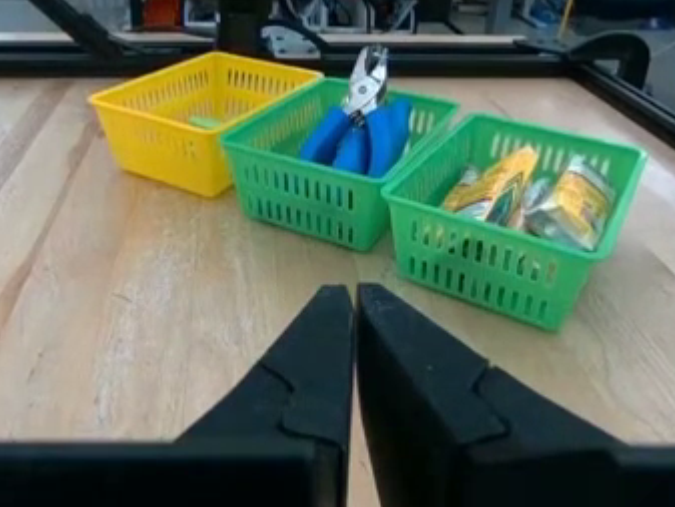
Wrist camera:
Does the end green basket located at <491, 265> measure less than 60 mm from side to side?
No.
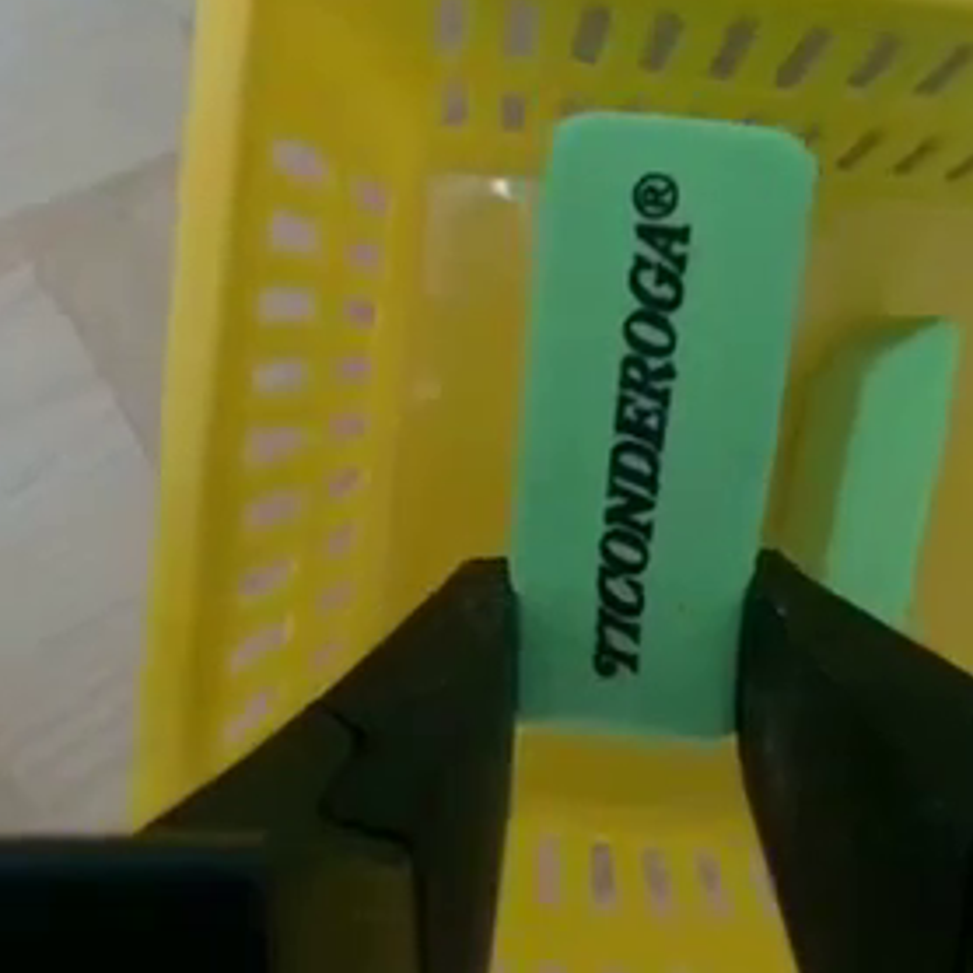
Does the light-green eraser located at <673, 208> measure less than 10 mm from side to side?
No.
